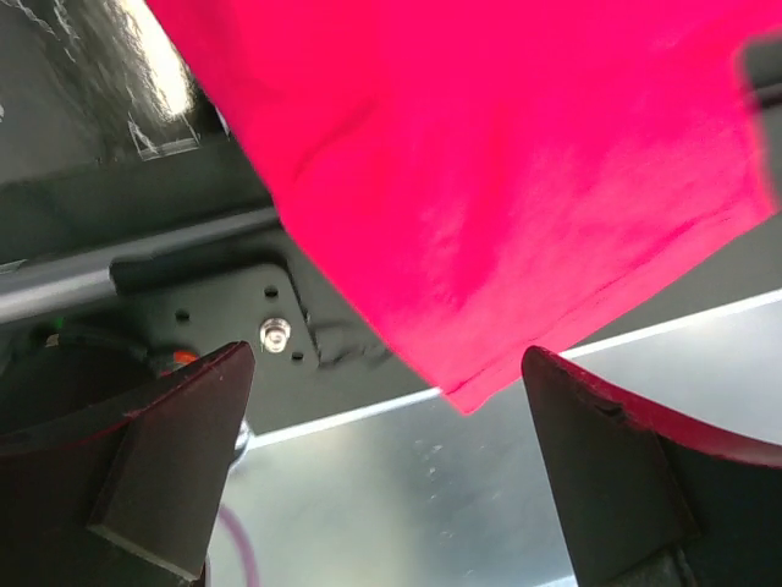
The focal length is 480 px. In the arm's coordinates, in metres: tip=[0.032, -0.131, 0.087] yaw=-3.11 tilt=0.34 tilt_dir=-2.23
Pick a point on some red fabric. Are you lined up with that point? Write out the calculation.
Red fabric: pixel (497, 170)
Spot straight below the gripper: (351, 245)
Error right in the picture ≈ 0.065 m
Error up in the picture ≈ 0.029 m
Picture right, in the arm's axes = (cos(yaw), sin(yaw)) = (cos(-3.11), sin(-3.11)) = (-1.000, -0.032)
Picture up, in the arm's axes = (-sin(yaw), cos(yaw)) = (0.032, -1.000)
Move = error right × picture right + error up × picture up = 0.065 × (-1.000, -0.032) + 0.029 × (0.032, -1.000) = (-0.064, -0.031) m
New position = tip + move = (0.032, -0.131) + (-0.064, -0.031) = (-0.032, -0.162) m
Distance to move = √((-0.064)² + (-0.031)²) = 0.071 m
Lined up (within 0.02 m)? 0.071 ≥ 0.02, so no
